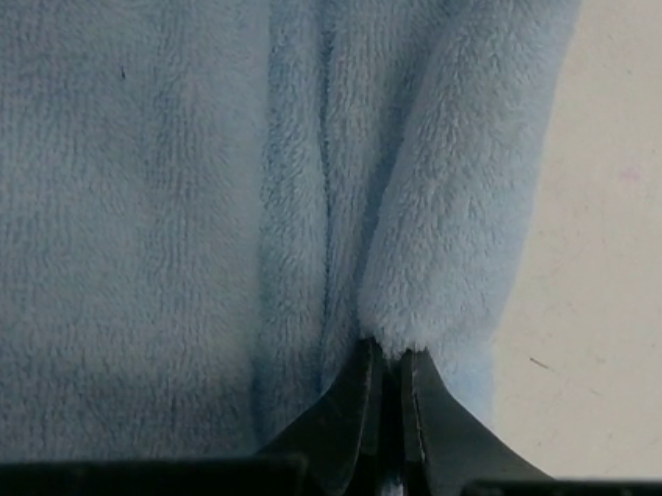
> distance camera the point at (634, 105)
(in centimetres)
23.1 centimetres or so.
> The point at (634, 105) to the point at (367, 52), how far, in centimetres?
Close to 13.5 centimetres.
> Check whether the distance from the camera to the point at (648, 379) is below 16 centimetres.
no
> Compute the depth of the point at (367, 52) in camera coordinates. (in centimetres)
Somewhere near 15.2 centimetres.
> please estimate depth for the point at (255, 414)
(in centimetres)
Its depth is about 15.3 centimetres.
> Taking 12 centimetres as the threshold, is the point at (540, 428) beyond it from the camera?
yes
